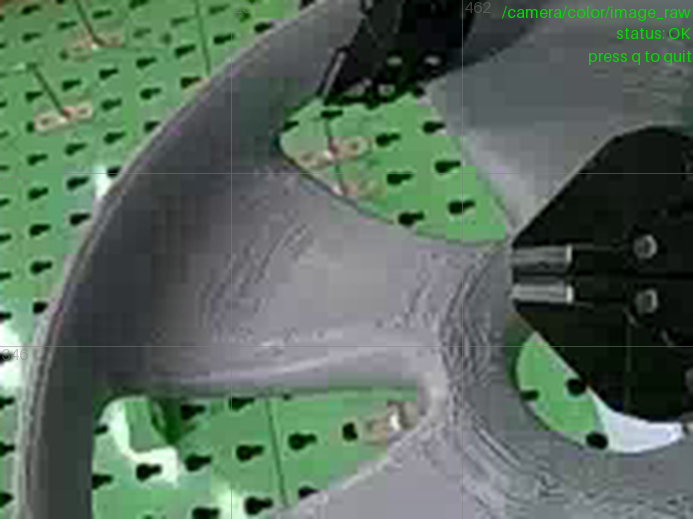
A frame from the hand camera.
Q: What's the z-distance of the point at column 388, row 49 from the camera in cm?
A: 24.1
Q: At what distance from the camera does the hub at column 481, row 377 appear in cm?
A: 18.4
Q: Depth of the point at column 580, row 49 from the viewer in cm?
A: 25.9
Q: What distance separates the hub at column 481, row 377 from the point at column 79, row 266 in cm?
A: 11.7
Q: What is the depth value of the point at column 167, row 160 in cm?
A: 24.4
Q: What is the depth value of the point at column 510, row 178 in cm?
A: 23.5
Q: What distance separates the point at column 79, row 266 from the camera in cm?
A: 22.5
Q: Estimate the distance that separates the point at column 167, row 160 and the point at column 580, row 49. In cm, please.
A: 13.0
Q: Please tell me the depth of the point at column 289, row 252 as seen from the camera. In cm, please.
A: 23.8
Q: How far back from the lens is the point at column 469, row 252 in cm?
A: 20.1
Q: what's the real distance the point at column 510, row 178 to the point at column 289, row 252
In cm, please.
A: 6.5
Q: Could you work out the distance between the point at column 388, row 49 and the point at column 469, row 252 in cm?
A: 7.4
